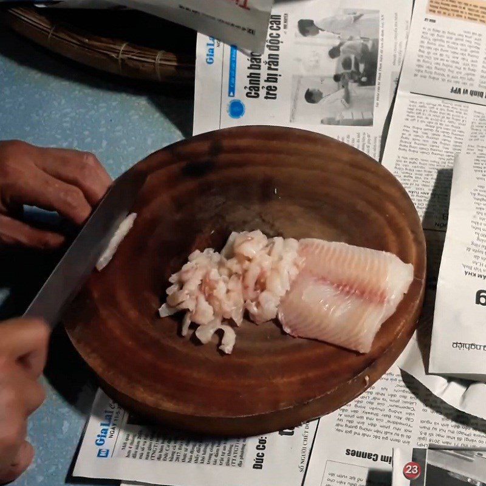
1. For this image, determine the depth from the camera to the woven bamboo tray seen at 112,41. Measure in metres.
0.759 m
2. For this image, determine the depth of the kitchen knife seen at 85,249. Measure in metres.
0.622 m
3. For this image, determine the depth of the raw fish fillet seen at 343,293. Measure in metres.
0.641 m
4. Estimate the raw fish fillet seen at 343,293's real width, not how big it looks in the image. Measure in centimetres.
9.3 cm
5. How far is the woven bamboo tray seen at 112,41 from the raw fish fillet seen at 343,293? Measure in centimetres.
32.8 cm
